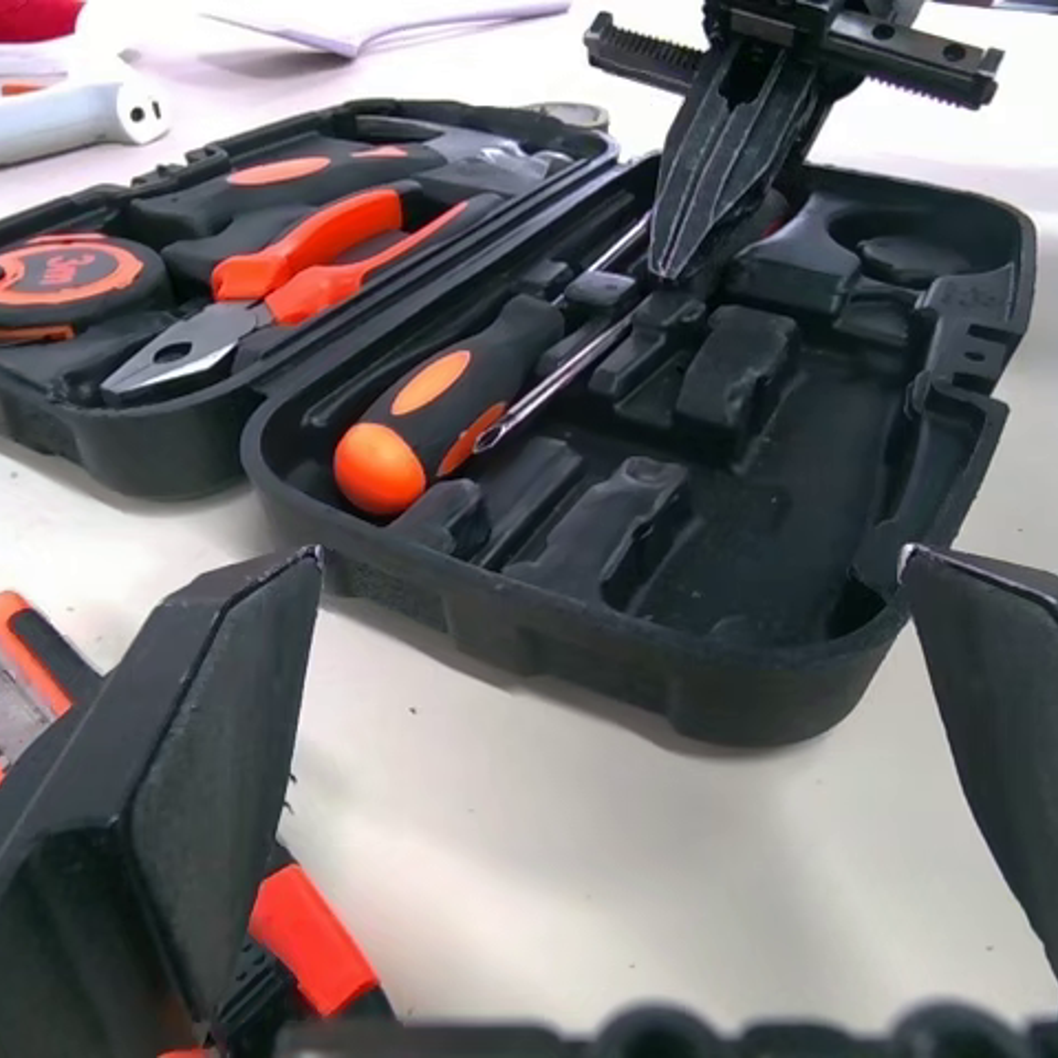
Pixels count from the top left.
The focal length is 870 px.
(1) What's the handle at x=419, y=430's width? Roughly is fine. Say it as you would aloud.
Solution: two centimetres
